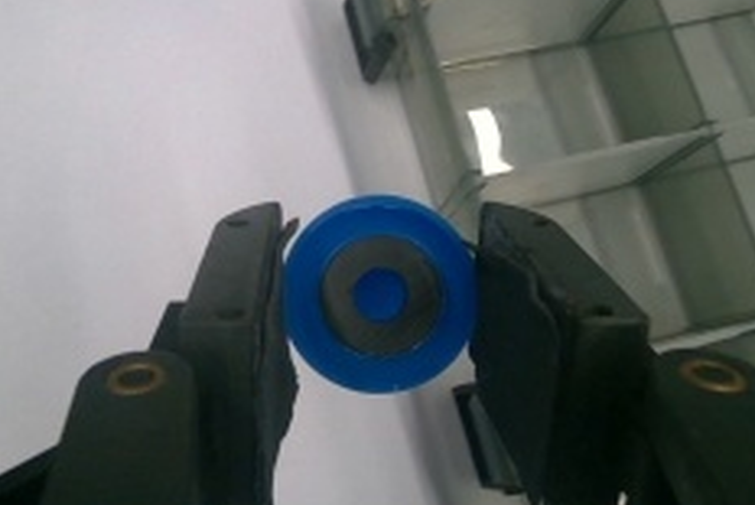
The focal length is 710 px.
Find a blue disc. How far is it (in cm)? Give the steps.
Pixel: (382, 223)
Endpoints: (379, 197), (379, 392)
Span in the image = 392 − 197 = 195 px
Physical span ≈ 2.4 cm
Depth = focal length × physical span ÷ span in the image = 710 × 2.4 ÷ 195 = 8.7 cm
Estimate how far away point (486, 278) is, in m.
0.09
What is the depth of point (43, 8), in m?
0.22
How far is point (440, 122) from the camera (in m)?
0.17
